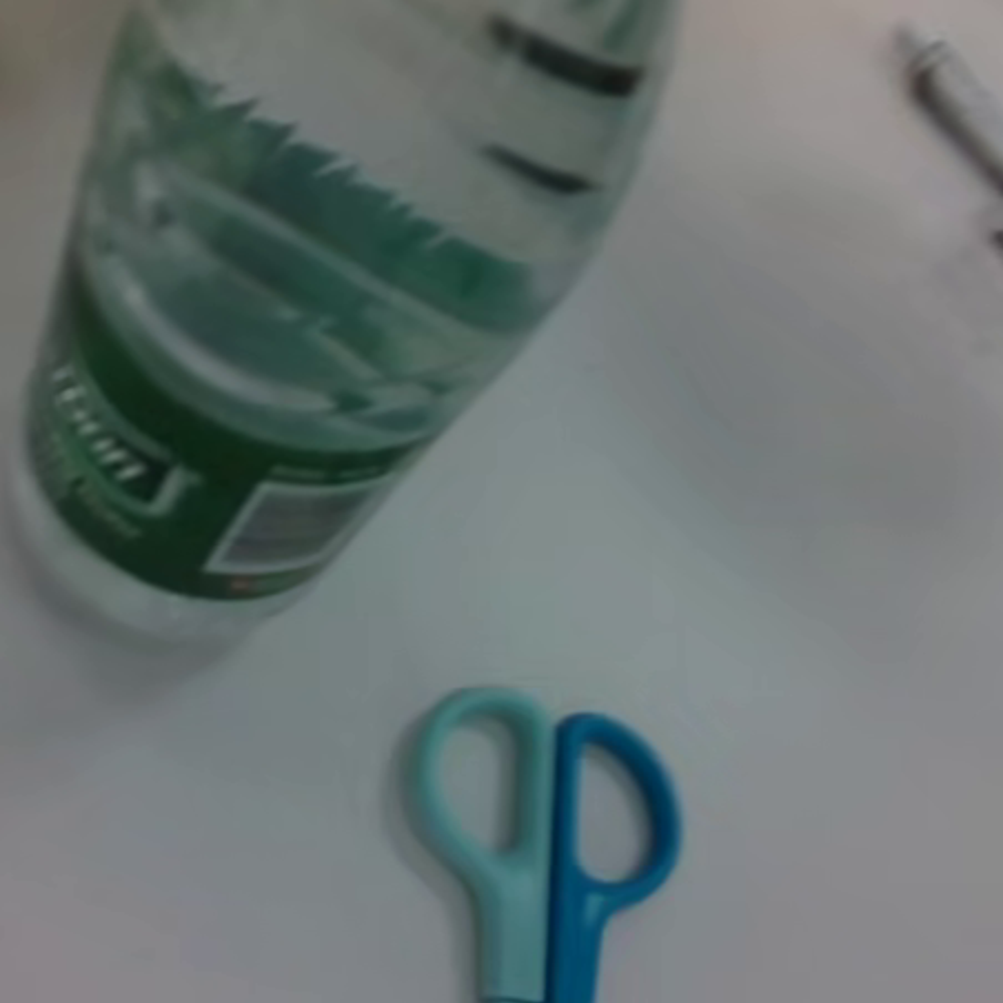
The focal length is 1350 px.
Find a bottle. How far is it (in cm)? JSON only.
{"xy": [322, 311], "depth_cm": 14.9}
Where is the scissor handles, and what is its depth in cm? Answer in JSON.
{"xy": [553, 833], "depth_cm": 24.5}
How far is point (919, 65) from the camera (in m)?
0.376
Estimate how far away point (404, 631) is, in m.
0.256
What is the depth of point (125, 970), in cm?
21.5
